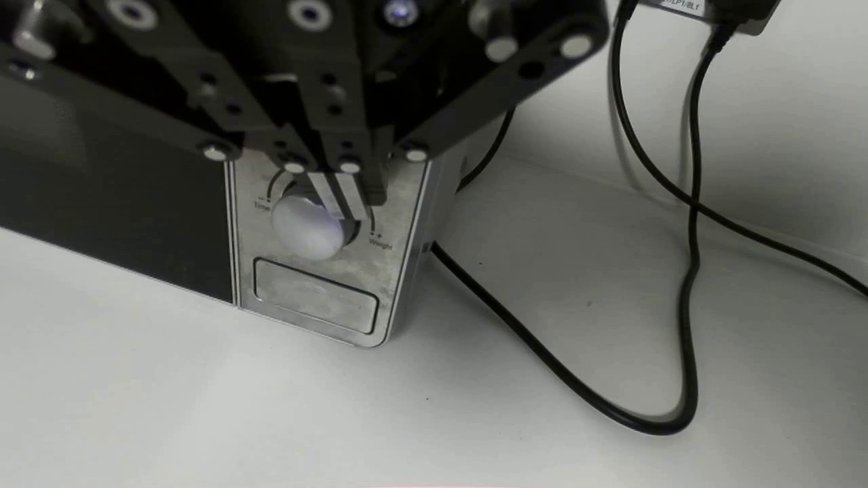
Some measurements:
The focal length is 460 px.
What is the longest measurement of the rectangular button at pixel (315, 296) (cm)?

6.0 centimeters.

